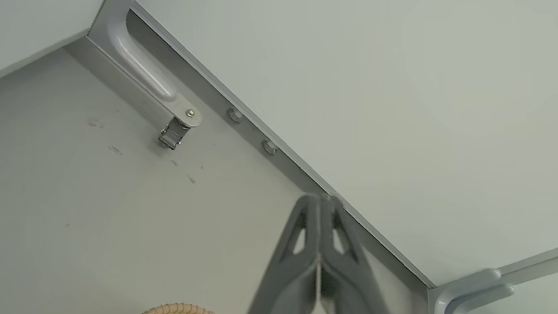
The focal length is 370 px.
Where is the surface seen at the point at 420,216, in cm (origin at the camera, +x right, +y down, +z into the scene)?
(31.2, 13.1, 77.9)

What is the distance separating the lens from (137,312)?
49.0cm

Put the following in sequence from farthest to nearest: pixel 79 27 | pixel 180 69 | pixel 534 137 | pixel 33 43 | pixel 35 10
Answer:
pixel 180 69 → pixel 534 137 → pixel 79 27 → pixel 33 43 → pixel 35 10

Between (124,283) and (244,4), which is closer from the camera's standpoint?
(124,283)

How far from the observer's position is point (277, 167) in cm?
84.1

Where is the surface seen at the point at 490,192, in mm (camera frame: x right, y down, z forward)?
(425, 70, 699)

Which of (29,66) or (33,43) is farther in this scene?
(29,66)

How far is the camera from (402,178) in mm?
736

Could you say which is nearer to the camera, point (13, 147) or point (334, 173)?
point (13, 147)

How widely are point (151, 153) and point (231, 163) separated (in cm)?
16.5

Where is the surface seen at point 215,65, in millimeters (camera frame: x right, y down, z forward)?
(-115, -169, 704)

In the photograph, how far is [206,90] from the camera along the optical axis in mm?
808

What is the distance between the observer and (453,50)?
22.51 inches

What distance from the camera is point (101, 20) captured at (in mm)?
554

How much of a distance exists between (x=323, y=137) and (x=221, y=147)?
207mm

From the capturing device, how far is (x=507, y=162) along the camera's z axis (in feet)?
2.138

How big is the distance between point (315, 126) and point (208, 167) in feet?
0.722

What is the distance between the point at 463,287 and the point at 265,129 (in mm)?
620

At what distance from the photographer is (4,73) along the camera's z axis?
46.5 centimetres

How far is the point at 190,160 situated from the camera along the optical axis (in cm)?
68.5

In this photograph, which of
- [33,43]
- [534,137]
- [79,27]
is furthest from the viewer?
[534,137]

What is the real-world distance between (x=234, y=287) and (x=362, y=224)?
359 mm

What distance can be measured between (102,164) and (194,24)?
287 mm
